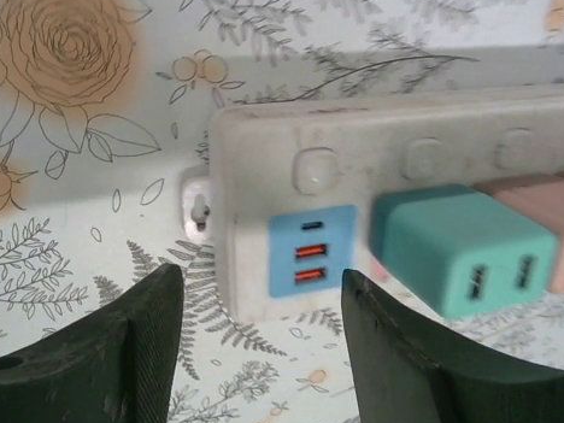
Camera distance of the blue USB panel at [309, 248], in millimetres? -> 175mm, roughly.
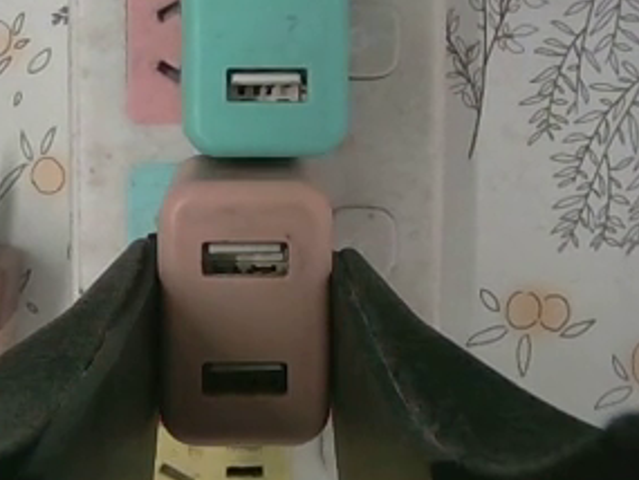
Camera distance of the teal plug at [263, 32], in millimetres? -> 128mm, roughly.
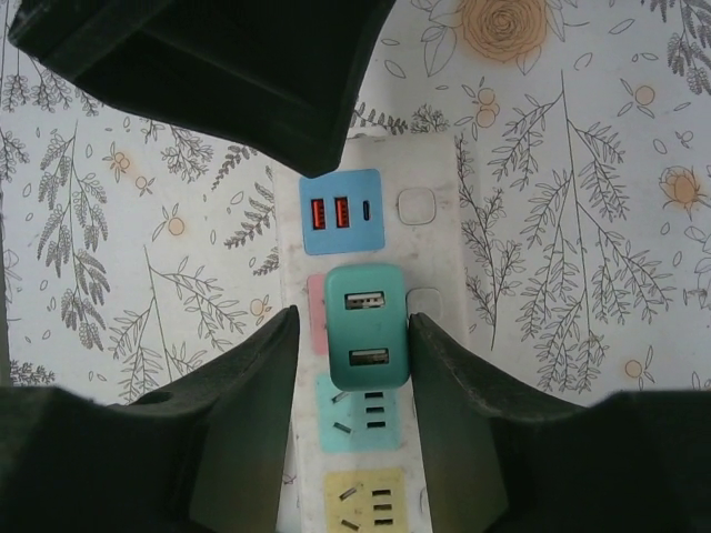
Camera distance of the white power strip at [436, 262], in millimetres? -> 182mm, roughly.
